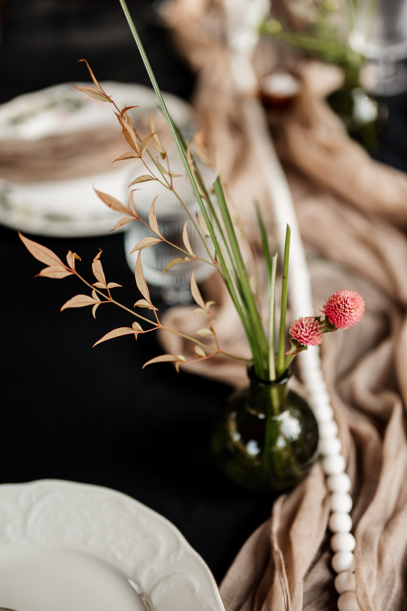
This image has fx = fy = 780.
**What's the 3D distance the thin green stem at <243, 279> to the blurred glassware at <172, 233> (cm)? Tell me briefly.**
About 27.5 cm.

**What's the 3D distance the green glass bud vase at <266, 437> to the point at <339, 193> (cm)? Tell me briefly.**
About 40.7 cm.

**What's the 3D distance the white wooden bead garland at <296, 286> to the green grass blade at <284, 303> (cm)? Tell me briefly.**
About 28.8 cm.

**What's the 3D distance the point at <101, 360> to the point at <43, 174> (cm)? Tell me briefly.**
About 27.0 cm.

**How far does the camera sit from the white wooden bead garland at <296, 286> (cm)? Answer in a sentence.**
The white wooden bead garland at <296, 286> sits about 78.5 cm away.

